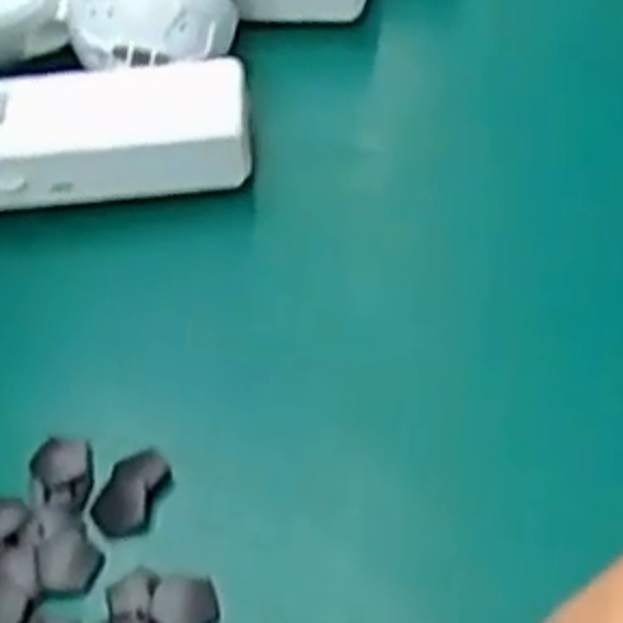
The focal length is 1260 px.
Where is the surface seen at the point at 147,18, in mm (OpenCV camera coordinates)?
(-59, -105, 452)

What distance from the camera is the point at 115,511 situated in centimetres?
36.9

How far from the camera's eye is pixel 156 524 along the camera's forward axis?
1.188 ft

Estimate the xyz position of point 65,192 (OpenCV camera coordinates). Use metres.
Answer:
(-0.088, -0.042, 0.450)

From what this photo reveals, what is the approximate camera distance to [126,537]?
1.186 ft

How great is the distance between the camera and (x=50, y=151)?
1.441ft

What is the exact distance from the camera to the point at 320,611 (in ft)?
1.117

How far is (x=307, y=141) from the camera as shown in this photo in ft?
1.593

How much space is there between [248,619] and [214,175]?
0.170 metres

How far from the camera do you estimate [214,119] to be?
1.442 feet

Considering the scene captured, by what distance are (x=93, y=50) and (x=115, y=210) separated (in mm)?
62

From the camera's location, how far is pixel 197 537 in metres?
0.358

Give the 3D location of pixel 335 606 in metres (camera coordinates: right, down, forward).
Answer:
(0.006, 0.080, 0.340)

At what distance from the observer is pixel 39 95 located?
17.91 inches

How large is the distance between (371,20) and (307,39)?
28 mm
